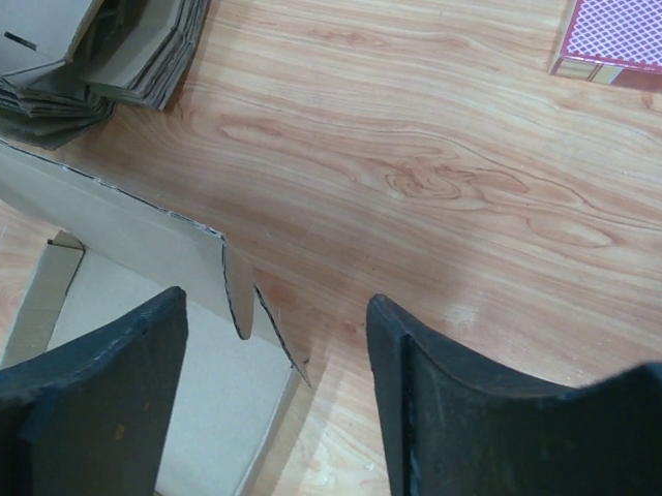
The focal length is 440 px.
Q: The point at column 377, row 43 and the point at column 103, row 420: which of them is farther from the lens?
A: The point at column 377, row 43
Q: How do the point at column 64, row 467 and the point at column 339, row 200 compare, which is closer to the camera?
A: The point at column 64, row 467
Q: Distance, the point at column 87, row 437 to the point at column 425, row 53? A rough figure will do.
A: 28cm
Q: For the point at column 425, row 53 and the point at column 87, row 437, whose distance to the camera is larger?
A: The point at column 425, row 53
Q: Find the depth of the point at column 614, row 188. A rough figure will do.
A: 26cm
